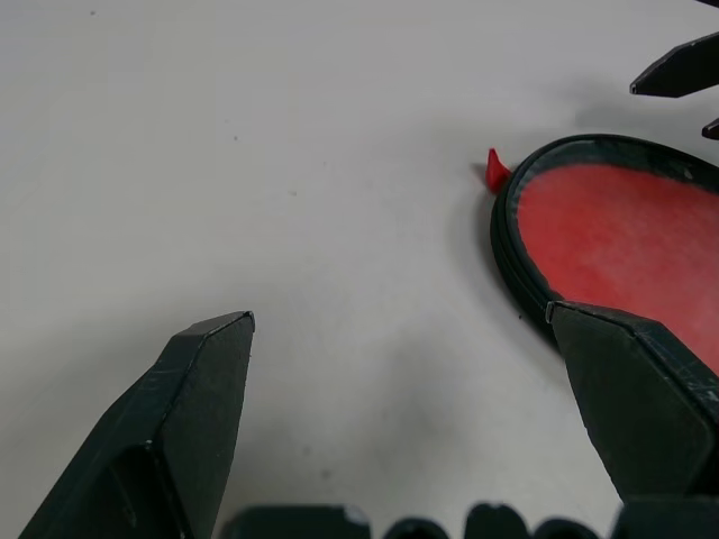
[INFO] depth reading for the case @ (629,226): 8 inches.
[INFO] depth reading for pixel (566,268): 7 inches.
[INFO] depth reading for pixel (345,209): 8 inches.
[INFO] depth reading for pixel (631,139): 9 inches.
